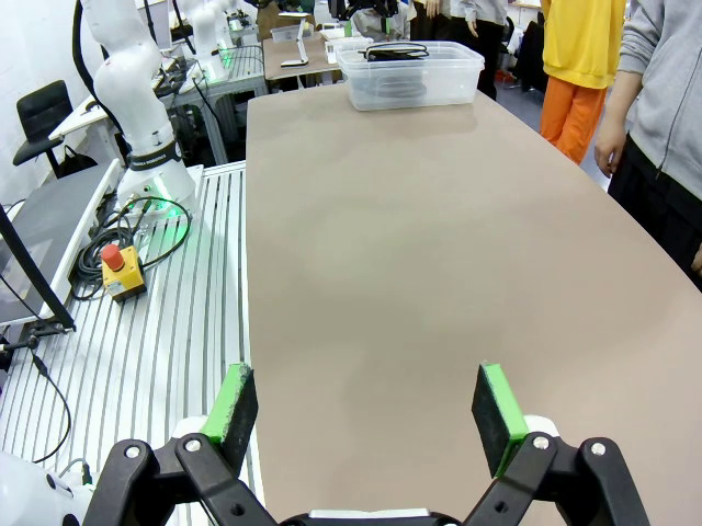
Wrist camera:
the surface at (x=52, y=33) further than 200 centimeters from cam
Yep
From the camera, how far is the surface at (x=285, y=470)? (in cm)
Approximately 31.4 centimeters
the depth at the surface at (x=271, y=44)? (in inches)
Approximately 87.1 inches
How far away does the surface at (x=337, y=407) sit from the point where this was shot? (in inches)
Approximately 14.1 inches
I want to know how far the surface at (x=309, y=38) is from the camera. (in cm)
Approximately 225.6 centimeters
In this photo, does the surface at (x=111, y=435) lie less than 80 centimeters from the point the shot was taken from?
Yep
